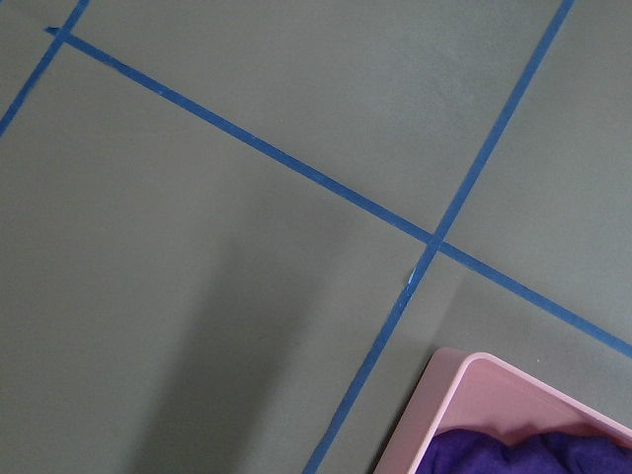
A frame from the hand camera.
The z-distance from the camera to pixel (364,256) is 0.410 m.
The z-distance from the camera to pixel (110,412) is 0.398 m.
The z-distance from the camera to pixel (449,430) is 0.394 m.
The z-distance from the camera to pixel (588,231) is 0.410 m.
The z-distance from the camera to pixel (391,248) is 0.411 m.
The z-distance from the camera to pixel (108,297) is 0.409 m.
